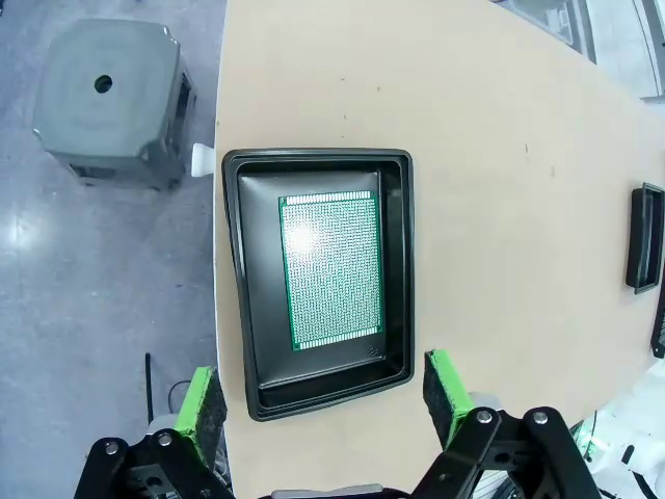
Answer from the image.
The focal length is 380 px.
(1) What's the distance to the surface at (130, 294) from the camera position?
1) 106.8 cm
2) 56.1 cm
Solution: 1)
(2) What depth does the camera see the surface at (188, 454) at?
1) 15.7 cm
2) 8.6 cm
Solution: 2)
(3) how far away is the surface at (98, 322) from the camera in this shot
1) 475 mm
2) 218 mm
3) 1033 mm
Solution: 3)
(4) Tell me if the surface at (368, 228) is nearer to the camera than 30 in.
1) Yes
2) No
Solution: 1)
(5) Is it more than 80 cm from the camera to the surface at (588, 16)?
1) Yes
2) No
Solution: 1)
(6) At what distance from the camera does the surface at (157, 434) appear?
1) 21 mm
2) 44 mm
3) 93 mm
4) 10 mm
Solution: 3)
